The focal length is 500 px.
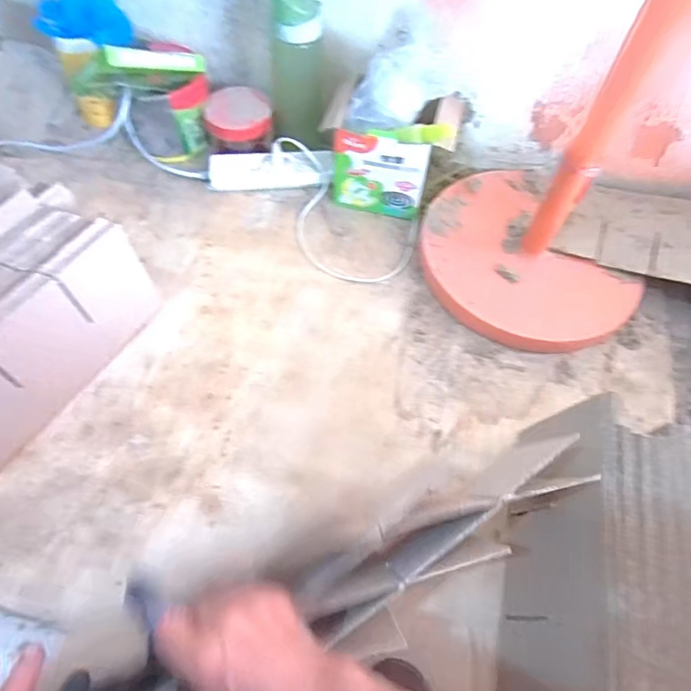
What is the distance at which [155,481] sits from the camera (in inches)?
21.30

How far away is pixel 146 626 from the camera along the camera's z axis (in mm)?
304

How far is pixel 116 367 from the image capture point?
0.617 metres

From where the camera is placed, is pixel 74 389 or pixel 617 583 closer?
pixel 617 583

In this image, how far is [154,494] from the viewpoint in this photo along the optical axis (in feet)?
1.751

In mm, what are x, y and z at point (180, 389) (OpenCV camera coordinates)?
(-201, 53, 605)

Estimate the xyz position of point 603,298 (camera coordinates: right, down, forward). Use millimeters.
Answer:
(360, -65, 691)

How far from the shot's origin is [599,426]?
477 mm

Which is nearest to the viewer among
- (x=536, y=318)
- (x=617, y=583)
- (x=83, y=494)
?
(x=617, y=583)

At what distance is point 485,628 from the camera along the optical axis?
486 millimetres

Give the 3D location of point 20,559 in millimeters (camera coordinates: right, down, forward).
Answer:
(-323, 213, 493)

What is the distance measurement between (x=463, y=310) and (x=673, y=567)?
0.377 m

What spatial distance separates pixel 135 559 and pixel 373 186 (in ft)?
1.877

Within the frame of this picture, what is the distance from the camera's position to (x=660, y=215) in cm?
75.9

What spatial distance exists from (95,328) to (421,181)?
1.548 ft

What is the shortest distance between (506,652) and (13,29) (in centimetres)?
118.9

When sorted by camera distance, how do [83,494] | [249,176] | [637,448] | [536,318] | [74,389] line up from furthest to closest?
[249,176] > [536,318] > [74,389] > [83,494] > [637,448]

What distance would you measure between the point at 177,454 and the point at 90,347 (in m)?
0.167

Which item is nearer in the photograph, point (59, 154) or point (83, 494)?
point (83, 494)

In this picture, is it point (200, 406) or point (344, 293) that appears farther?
point (344, 293)

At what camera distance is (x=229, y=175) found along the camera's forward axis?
0.782 meters

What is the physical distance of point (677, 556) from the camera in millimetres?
400

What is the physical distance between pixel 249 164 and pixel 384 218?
229 mm
